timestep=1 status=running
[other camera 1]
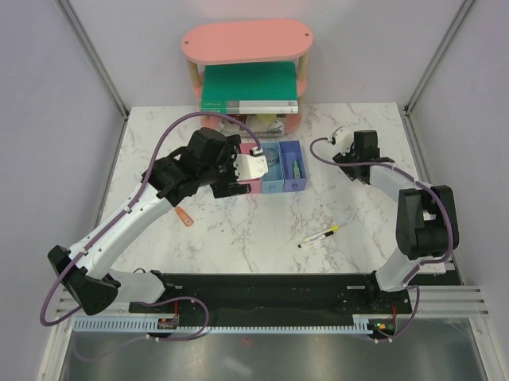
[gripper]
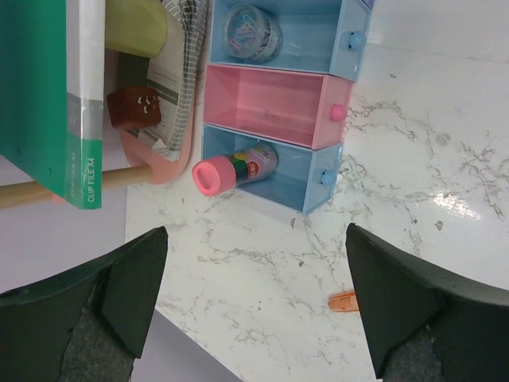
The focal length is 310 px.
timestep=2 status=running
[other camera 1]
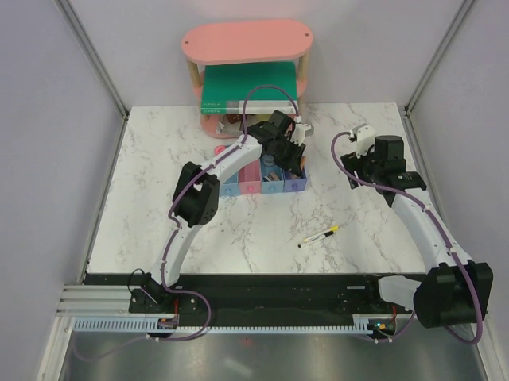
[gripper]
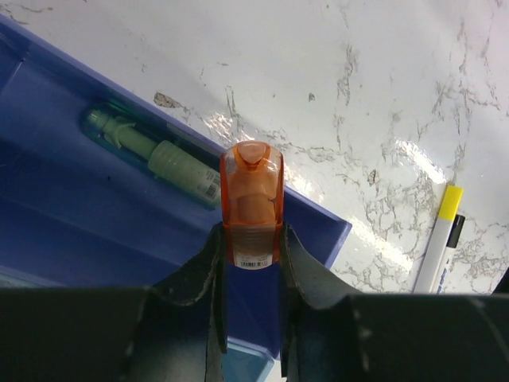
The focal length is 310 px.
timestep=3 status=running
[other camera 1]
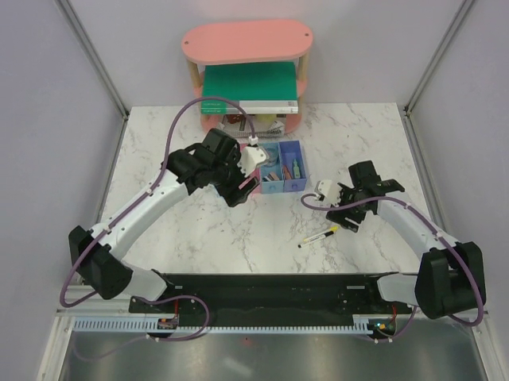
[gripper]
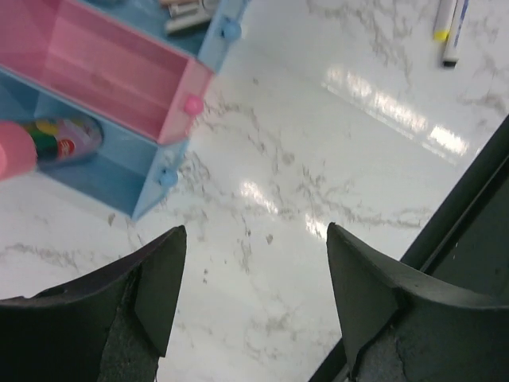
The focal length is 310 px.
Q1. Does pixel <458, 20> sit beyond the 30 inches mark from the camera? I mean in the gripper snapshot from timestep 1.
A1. no

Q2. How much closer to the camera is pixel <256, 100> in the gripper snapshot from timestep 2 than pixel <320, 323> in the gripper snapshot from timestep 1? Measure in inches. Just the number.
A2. 10.1

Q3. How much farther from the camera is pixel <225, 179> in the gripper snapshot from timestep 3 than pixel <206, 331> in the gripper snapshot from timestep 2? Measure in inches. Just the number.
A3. 10.7

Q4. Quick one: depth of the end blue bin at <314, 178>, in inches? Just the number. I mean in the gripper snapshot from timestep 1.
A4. 13.4

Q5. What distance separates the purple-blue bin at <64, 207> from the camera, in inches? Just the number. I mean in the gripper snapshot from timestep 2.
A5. 6.6

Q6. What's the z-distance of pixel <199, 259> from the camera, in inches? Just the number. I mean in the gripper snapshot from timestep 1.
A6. 22.9

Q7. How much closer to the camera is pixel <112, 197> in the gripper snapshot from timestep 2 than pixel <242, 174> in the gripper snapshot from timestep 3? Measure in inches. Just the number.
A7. 6.5

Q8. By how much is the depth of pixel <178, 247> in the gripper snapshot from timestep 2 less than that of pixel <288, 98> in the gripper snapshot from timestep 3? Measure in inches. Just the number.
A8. 4.9

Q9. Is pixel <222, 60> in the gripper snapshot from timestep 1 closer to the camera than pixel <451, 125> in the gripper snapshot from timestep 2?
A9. no

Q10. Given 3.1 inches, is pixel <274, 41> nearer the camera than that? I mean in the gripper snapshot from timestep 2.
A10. no

